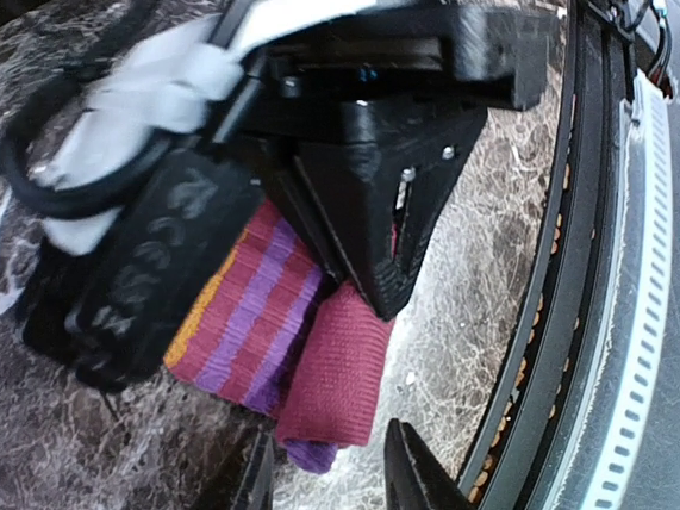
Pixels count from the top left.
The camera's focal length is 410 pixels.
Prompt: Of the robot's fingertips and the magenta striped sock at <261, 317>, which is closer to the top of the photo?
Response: the magenta striped sock at <261, 317>

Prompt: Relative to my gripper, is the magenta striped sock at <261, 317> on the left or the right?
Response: left

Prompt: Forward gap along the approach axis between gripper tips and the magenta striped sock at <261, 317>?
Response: 0.051 m

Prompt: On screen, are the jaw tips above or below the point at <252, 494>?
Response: above

